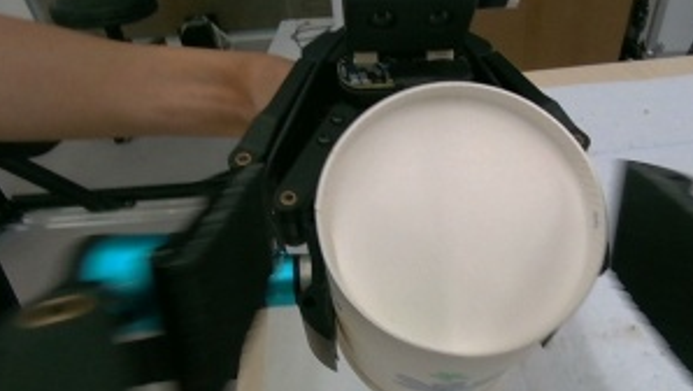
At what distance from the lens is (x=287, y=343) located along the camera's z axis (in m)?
0.295

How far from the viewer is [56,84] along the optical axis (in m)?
0.317

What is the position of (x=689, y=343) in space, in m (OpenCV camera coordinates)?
(0.057, 0.024, 0.076)

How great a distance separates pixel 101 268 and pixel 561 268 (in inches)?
3.05

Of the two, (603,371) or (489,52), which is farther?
(603,371)

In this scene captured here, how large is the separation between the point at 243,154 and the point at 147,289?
0.093 m

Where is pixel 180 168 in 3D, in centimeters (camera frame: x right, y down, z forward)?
(-57.9, -9.2, 185.8)

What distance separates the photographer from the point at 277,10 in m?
3.104

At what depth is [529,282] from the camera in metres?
0.089

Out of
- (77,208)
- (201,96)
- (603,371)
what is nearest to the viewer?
(603,371)

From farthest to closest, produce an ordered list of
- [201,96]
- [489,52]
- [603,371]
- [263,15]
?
[263,15] → [201,96] → [603,371] → [489,52]

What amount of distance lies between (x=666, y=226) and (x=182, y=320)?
0.081 metres

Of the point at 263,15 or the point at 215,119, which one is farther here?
the point at 263,15

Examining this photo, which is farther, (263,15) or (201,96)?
(263,15)

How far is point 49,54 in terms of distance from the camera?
1.047ft

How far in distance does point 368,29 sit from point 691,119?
16.83 inches

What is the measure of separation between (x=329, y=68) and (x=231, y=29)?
3151 millimetres

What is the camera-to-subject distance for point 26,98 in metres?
0.322

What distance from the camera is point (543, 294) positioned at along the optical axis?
0.290ft

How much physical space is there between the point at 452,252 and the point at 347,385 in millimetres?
198

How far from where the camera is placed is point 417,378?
101 mm

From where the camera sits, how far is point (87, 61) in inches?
12.42

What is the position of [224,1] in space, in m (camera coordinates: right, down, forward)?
(-0.685, -1.106, 3.033)
